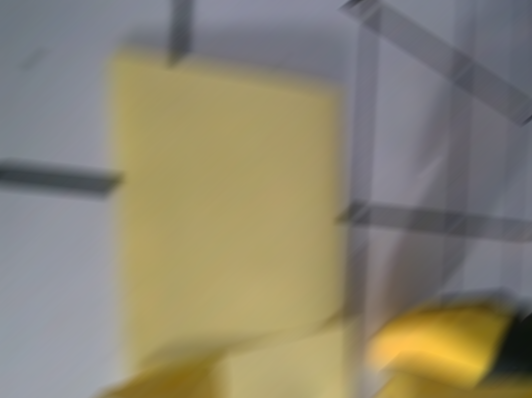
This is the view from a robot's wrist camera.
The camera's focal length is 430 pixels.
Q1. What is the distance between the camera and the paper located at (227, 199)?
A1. From where the picture was taken, the paper located at (227, 199) is about 15.8 centimeters away.

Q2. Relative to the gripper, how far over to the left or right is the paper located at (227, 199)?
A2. The horizontal offset in the image from the tool tip to the paper located at (227, 199) is 2.7 centimeters to the left.

